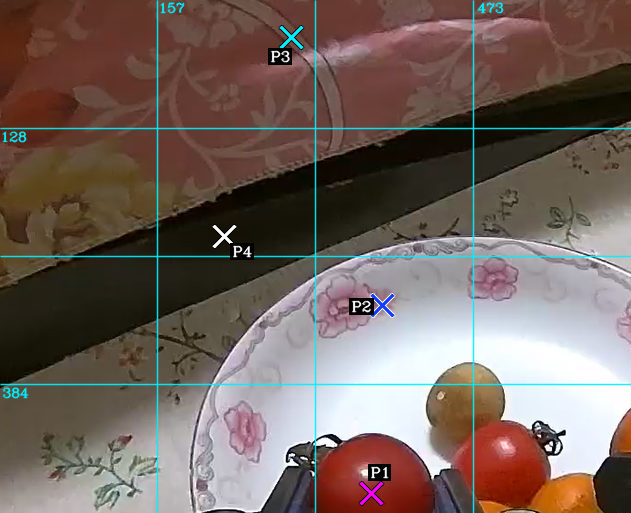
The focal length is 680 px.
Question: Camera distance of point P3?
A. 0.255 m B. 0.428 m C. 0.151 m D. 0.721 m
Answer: A.

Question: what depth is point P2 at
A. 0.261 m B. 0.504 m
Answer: A.

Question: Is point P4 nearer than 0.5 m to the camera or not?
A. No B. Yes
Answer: B.

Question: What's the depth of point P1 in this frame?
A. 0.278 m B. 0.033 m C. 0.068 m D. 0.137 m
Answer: D.

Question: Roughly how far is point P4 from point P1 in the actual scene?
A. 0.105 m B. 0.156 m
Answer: B.

